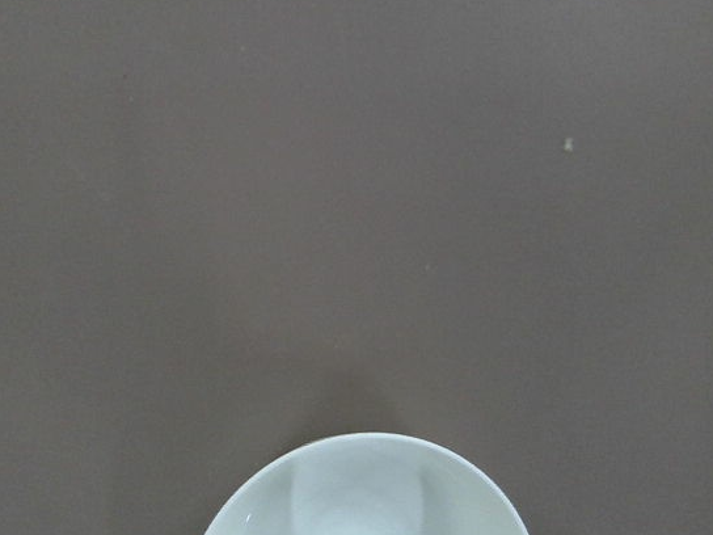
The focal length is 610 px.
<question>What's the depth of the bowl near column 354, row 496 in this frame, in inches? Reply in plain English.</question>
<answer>Measured from the camera, the bowl near column 354, row 496 is 8.8 inches away.</answer>
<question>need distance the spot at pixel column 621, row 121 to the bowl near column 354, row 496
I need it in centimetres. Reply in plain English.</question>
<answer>The spot at pixel column 621, row 121 and the bowl near column 354, row 496 are 19.0 centimetres apart.</answer>
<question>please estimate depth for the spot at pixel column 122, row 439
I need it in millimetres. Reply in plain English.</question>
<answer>Seen from the camera, the spot at pixel column 122, row 439 lies at a depth of 228 millimetres.</answer>
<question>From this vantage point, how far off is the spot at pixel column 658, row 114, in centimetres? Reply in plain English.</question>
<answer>The spot at pixel column 658, row 114 appears at a camera distance of 26.8 centimetres.</answer>
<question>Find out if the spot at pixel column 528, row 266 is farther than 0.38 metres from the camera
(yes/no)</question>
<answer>No</answer>
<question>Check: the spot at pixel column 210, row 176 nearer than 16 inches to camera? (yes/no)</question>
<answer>Yes</answer>
